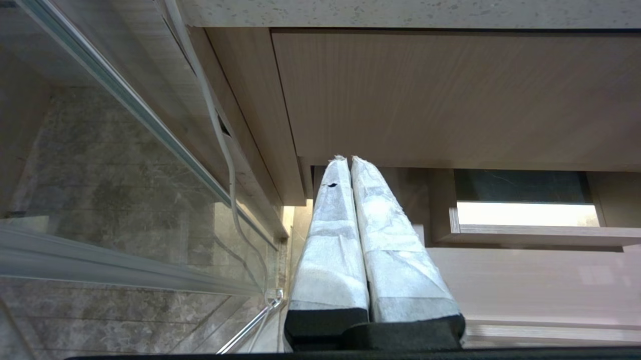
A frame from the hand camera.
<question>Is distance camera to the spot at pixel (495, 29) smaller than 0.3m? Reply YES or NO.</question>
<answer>YES.</answer>
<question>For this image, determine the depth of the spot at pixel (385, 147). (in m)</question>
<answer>0.439m.</answer>
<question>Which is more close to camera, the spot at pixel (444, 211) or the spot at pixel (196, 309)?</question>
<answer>The spot at pixel (444, 211).</answer>
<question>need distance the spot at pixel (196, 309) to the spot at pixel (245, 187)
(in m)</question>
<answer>0.480m.</answer>
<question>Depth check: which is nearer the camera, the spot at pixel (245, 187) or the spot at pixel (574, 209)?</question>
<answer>The spot at pixel (245, 187).</answer>
